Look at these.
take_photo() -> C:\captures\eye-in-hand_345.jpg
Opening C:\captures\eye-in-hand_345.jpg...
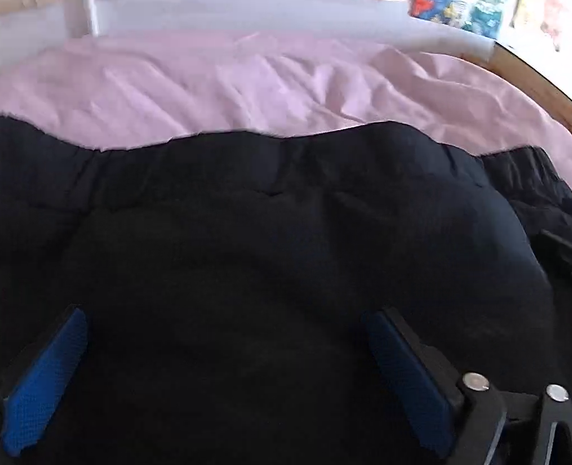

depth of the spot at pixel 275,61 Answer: Depth: 0.389 meters.
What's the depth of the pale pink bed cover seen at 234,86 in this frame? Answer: It's 0.336 meters away.
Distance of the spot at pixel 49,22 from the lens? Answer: Roughly 0.369 meters from the viewpoint.
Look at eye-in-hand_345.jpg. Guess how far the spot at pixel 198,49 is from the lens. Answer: 0.367 meters or so.
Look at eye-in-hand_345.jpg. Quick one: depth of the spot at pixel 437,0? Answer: 0.495 meters, roughly.
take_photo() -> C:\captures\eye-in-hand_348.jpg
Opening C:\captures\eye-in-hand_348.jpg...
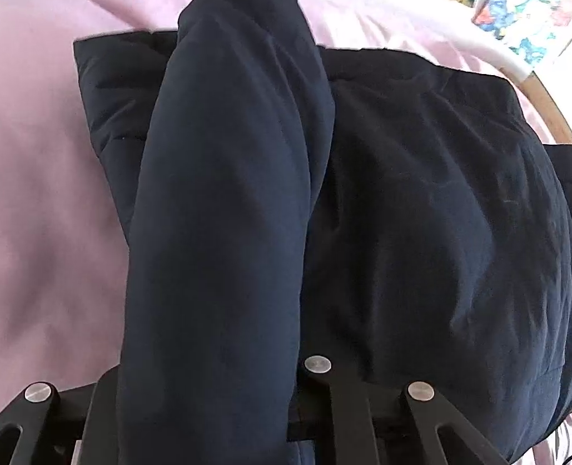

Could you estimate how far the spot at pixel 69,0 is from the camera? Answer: 0.226 meters from the camera.
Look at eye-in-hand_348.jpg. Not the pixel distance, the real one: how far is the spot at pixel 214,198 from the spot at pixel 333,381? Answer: It comes to 0.049 meters.
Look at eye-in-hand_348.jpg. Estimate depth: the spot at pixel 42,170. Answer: 0.154 meters from the camera.
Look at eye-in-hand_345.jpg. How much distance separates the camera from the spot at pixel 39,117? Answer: I'd estimate 0.249 meters.
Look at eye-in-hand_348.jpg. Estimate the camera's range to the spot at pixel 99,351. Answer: Depth: 0.125 meters.
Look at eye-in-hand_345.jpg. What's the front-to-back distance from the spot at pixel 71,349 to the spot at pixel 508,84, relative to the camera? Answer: I'd say 0.344 meters.
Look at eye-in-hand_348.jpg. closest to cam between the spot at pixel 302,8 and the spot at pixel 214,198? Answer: The spot at pixel 214,198 is in front.
